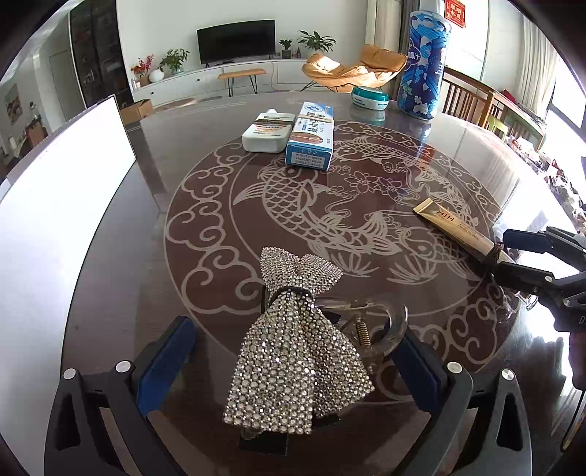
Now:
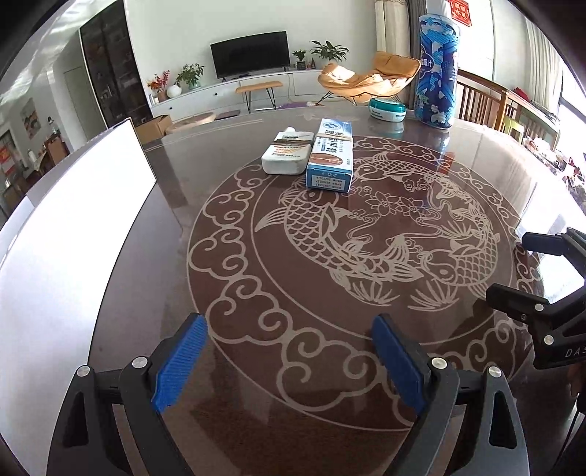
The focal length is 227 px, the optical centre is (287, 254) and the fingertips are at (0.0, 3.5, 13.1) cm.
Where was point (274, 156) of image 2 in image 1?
[255, 134]
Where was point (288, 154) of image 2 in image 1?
[269, 133]
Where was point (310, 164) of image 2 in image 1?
[291, 141]
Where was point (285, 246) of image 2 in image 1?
[263, 218]
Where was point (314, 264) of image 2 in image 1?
[292, 235]
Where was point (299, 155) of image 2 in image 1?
[279, 133]
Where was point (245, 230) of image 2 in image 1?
[223, 203]
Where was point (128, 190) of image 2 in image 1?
[108, 167]
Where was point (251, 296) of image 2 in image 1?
[229, 265]
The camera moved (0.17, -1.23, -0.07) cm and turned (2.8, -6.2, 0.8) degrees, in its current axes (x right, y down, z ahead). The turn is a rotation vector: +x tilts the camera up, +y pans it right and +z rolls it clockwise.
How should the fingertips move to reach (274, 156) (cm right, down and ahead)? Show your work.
In image 1: (255, 134)
Lens distortion: too large to triangulate
Depth ≈ 22.5 cm
Right of the camera ≈ -1.4 cm
Down from the camera ≈ -10.4 cm
Offset = (right, down, depth) − fingertips = (-1.4, -10.4, 22.5) − (0.0, 3.5, 13.1) = (-1.4, -13.9, 9.4) cm
Between the fingers? no
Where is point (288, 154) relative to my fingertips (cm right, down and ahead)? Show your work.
In image 1: (269, 133)
Lens distortion: too large to triangulate
Depth ≈ 22.8 cm
Right of the camera ≈ 0.1 cm
Down from the camera ≈ -10.8 cm
Offset = (right, down, depth) − fingertips = (0.1, -10.8, 22.8) − (0.0, 3.5, 13.1) = (0.1, -14.3, 9.7) cm
Between the fingers? no
